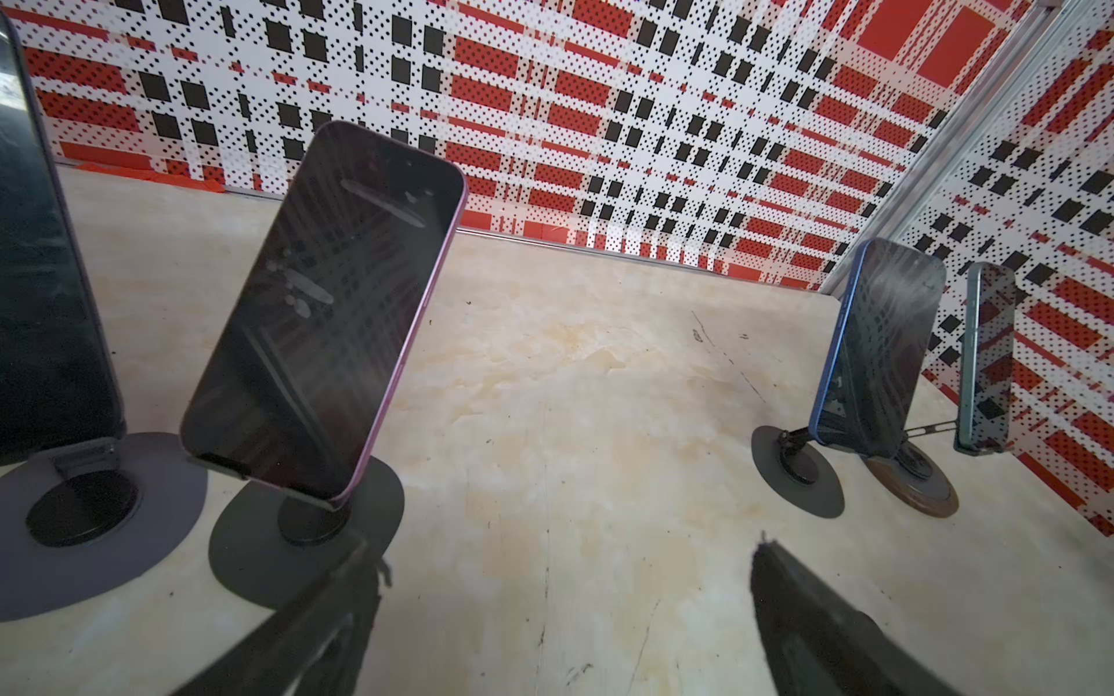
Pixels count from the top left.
When the blue phone at pixel column 895, row 283 is dragged toward the photo's centre, which side of it trails, left or right? right
To push the purple-edged phone at pixel column 296, row 387 off the farther of the photo's left and right edges, which side of it do I poke, left or right? left
A crop window is centered on the black phone at pixel column 992, row 286. To re-center it on the purple-edged phone at pixel column 296, row 387, which way should it slide, left or right? left
If the grey round-based stand at pixel column 264, row 566 swapped spots with whatever lies at the centre of the frame, would the grey round-based stand at pixel column 264, row 566 head right or left? right
In a 1x2 grid whose cells are indexed by increasing x, which cell contains the blue phone at pixel column 895, row 283, column 0 or column 1? column 1
If the two vertical halves of the frame changed places, would the black phone at pixel column 992, row 286 be found to the left of the centre line? yes
